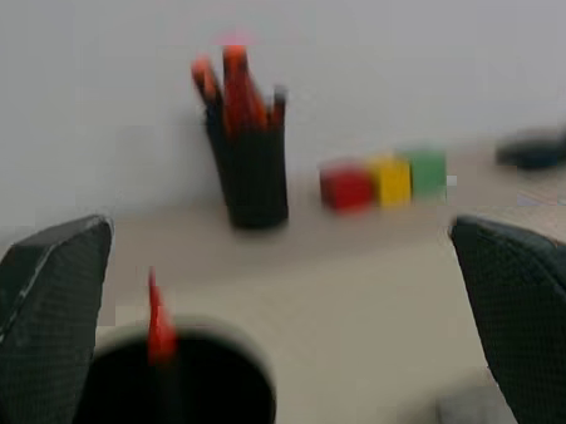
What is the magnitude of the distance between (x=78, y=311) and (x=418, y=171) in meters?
0.494

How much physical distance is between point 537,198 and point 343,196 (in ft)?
0.634

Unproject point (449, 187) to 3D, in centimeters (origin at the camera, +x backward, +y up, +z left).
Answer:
(-56.8, 2.8, -18.3)

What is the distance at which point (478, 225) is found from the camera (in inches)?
3.70

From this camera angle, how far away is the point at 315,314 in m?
0.369

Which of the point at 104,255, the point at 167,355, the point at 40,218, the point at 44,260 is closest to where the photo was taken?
the point at 44,260

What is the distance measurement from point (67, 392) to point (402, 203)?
493mm

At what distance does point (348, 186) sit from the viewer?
0.516 m

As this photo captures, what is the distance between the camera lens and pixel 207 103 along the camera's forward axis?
1.481 ft

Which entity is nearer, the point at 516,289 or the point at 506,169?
the point at 516,289

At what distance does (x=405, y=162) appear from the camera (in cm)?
53.5

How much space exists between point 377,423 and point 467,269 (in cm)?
20.2

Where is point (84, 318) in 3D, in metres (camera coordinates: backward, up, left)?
(-0.082, -0.018, 0.033)

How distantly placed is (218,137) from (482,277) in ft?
1.256

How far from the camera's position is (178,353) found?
186 mm

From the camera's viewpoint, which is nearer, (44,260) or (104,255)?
(44,260)

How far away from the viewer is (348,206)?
1.712ft

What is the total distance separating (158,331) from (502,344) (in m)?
0.130

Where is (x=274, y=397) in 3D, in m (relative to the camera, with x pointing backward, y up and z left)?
(-0.164, -0.060, 0.003)

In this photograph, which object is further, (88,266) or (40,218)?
(40,218)

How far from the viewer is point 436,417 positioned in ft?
0.905

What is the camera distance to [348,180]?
519 millimetres

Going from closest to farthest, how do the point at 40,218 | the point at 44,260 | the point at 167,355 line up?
the point at 44,260, the point at 167,355, the point at 40,218
